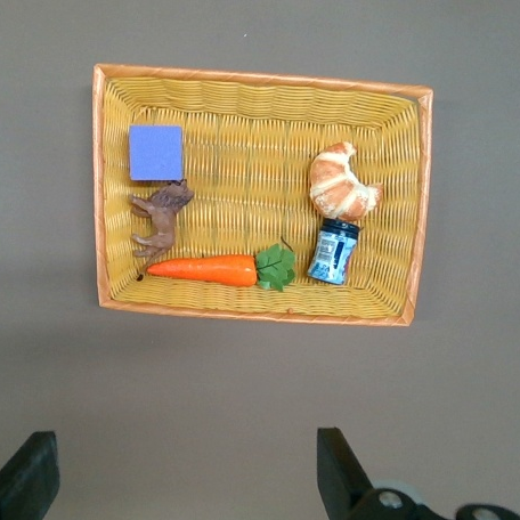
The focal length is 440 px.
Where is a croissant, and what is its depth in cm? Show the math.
Location: (338, 194)
Endpoints: (319, 155), (362, 216)
Apparent span = √((362 − 319)² + (216 − 155)²) = 75 px
Real span ≈ 9.1 cm
Depth = focal length × real span ÷ apparent span = 440 × 9.1 ÷ 75 = 53.4 cm
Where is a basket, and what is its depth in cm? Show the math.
Location: (254, 128)
Endpoints: (94, 186), (427, 207)
Apparent span = √((427 − 94)² + (207 − 186)²) = 334 px
Real span ≈ 39.3 cm
Depth = focal length × real span ÷ apparent span = 440 × 39.3 ÷ 334 = 51.8 cm
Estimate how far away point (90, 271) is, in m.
0.591
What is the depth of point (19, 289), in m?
0.593
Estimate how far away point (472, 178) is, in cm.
58.0
